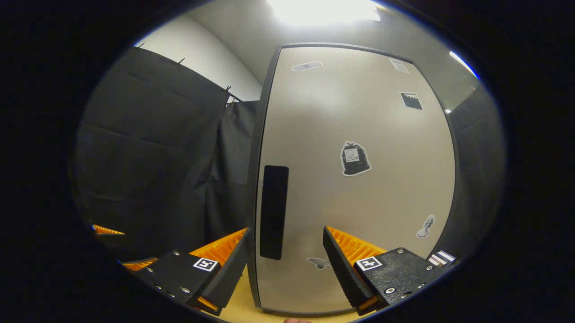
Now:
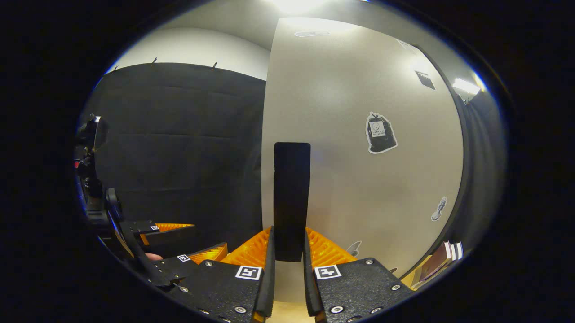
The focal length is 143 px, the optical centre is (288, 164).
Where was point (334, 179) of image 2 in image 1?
[309, 200]
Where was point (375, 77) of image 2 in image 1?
[355, 107]
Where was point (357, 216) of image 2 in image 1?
hidden
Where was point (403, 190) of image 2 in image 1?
[372, 206]
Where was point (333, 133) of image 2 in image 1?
[310, 155]
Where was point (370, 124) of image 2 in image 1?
[345, 151]
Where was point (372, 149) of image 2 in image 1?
[345, 172]
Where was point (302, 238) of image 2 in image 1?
moved
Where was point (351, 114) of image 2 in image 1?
[328, 138]
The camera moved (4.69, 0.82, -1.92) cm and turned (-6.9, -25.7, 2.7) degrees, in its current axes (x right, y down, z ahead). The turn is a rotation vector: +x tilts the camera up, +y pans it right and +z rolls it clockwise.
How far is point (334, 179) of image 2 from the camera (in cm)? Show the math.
Same point in image 1: (309, 200)
Lens distortion: too large to triangulate
Depth ≈ 17.3 cm
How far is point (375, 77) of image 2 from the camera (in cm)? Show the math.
Same point in image 1: (355, 107)
Lens distortion: too large to triangulate
Depth ≈ 12.6 cm
